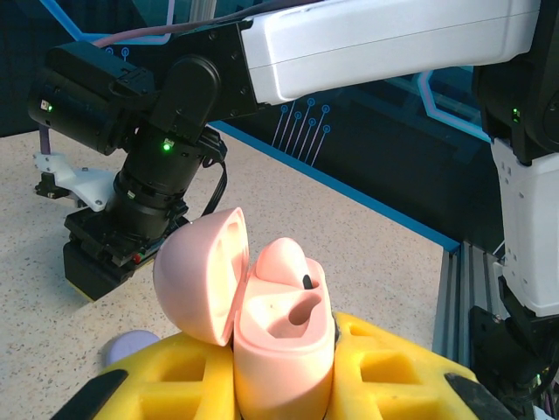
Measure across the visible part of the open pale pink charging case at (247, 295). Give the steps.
True span ≈ 4.5 cm
Edge pixels: (192, 223), (327, 401)
Apparent span = √((327 − 192)² + (401 − 223)²) = 223 px
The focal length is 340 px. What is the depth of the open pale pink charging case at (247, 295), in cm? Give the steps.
Distance = focal length × true span ÷ apparent span = 340 × 4.5 ÷ 223 = 6.9 cm
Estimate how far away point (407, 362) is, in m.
0.07
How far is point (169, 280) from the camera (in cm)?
6.4
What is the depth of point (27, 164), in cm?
49.9
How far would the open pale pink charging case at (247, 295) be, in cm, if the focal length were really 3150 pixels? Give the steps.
Distance = focal length × true span ÷ apparent span = 3150 × 4.5 ÷ 223 = 63.6 cm
